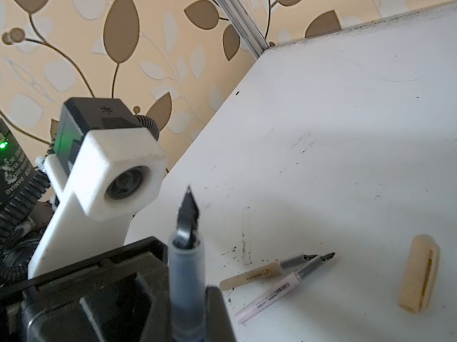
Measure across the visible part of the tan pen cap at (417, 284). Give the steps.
Actual span ≈ 6.1 cm
Opposite edges: (411, 312), (429, 236)
Span in pixels = √((429 - 411)² + (312 - 236)²) = 78 px
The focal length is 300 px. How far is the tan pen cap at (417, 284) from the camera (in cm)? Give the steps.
Depth = focal length × actual span / span in pixels = 300 × 6.1 / 78 = 23.5 cm
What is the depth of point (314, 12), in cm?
63.5
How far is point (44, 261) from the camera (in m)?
0.142
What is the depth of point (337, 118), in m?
0.427
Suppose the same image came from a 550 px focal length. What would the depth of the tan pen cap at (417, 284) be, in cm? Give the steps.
Depth = focal length × actual span / span in pixels = 550 × 6.1 / 78 = 43.0 cm
